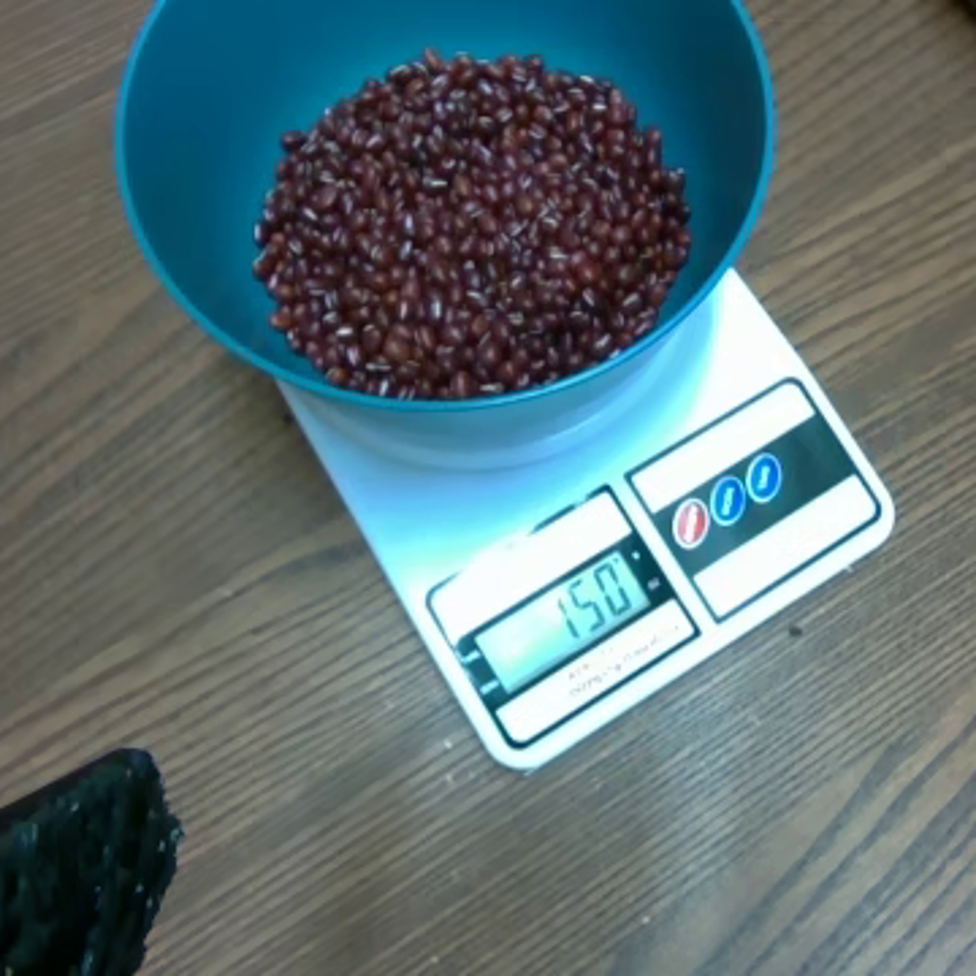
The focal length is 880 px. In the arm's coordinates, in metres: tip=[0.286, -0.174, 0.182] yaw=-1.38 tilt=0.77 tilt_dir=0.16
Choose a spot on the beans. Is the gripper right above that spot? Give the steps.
Beans: at (467, 220)
Where the gripper would land: (577, 785)
Gap right in the picture ≈ -0.038 m
Gap up in the picture ≈ 0.164 m
Picture right, in the arm's axes = (cos(yaw), sin(yaw)) = (cos(-1.38), sin(-1.38)) = (0.190, -0.982)
Picture up, in the arm's axes = (-sin(yaw), cos(yaw)) = (0.982, 0.190)
Move = gap right × picture right + gap up × picture up = -0.038 × (0.190, -0.982) + 0.164 × (0.982, 0.190) = (0.154, 0.068) m
Goal = tip + move = (0.286, -0.174) + (0.154, 0.068) = (0.440, -0.106) m
Length of the move = √(0.154² + 0.068²) = 0.168 m
Lined up (within 0.02 m)? 0.168 ≥ 0.02, so no
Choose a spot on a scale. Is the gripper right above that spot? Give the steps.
Scale: at (790, 516)
Where the gripper would land: (577, 785)
Gap right in the picture ≈ 0.067 m
Gap up in the picture ≈ 0.084 m
Picture right, in the arm's axes = (cos(yaw), sin(yaw)) = (cos(-1.38), sin(-1.38)) = (0.190, -0.982)
Picture up, in the arm's axes = (-sin(yaw), cos(yaw)) = (0.982, 0.190)
Move = gap right × picture right + gap up × picture up = 0.067 × (0.190, -0.982) + 0.084 × (0.982, 0.190) = (0.095, -0.050) m
Goal = tip + move = (0.286, -0.174) + (0.095, -0.050) = (0.381, -0.224) m
Length of the move = √(0.095² + (-0.050)²) = 0.107 m
Lined up (within 0.02 m)? 0.107 ≥ 0.02, so no
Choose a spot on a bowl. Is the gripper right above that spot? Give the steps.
Bowl: at (188, 136)
Where the gripper would land: (577, 785)
Gap right in the picture ≈ -0.112 m
Gap up in the picture ≈ 0.169 m
Picture right, in the arm's axes = (cos(yaw), sin(yaw)) = (cos(-1.38), sin(-1.38)) = (0.190, -0.982)
Picture up, in the arm's axes = (-sin(yaw), cos(yaw)) = (0.982, 0.190)
Move = gap right × picture right + gap up × picture up = -0.112 × (0.190, -0.982) + 0.169 × (0.982, 0.190) = (0.145, 0.142) m
Goal = tip + move = (0.286, -0.174) + (0.145, 0.142) = (0.431, -0.032) m
Length of the move = √(0.145² + 0.142²) = 0.203 m
Lined up (within 0.02 m)? 0.203 ≥ 0.02, so no
